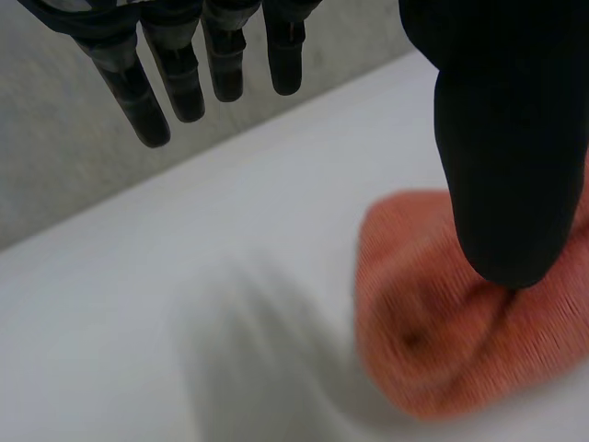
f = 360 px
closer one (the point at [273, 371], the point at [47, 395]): the point at [273, 371]
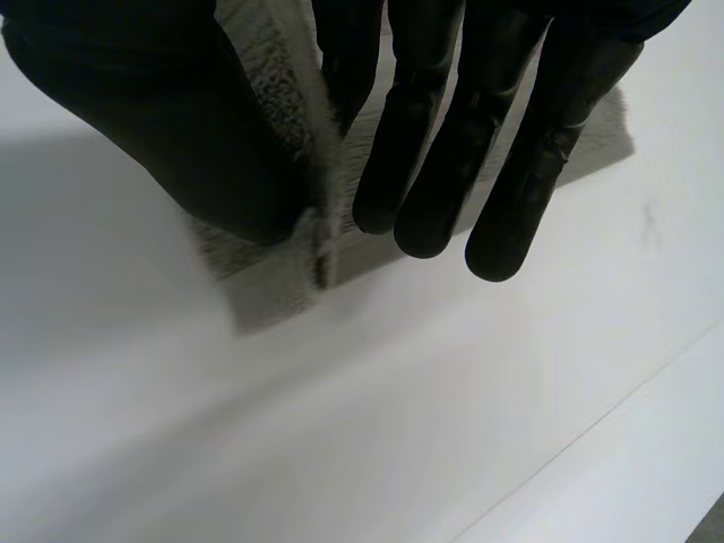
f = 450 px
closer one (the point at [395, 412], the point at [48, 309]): the point at [48, 309]
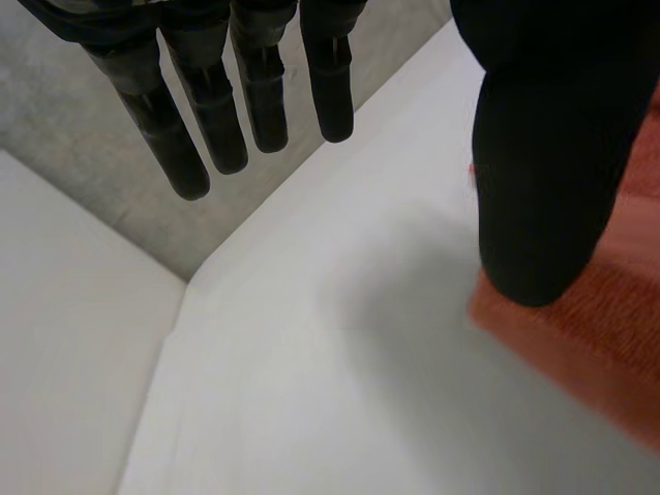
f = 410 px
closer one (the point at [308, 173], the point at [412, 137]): the point at [412, 137]
